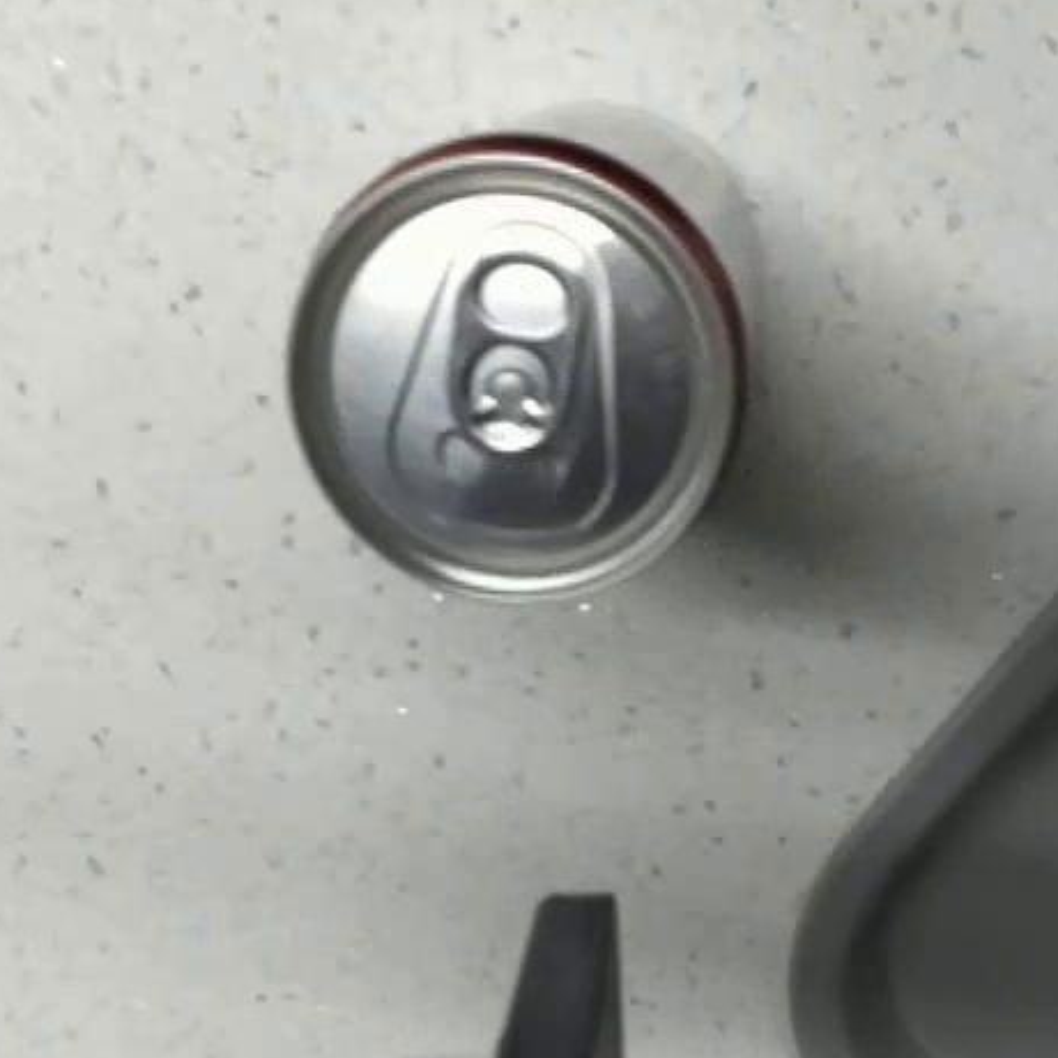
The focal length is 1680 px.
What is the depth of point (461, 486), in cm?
20.6
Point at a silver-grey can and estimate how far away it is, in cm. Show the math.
Pixel: (520, 325)
Edge pixels: (495, 596), (543, 115)
Size in the image = sqrt((543 - 495)**2 + (596 - 115)**2) = 483 px
Real size ~ 5.7 cm
Depth = focal length * real size / size in the image = 1680 * 5.7 / 483 = 19.8 cm
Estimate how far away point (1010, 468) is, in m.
0.31
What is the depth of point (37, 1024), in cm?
36.3
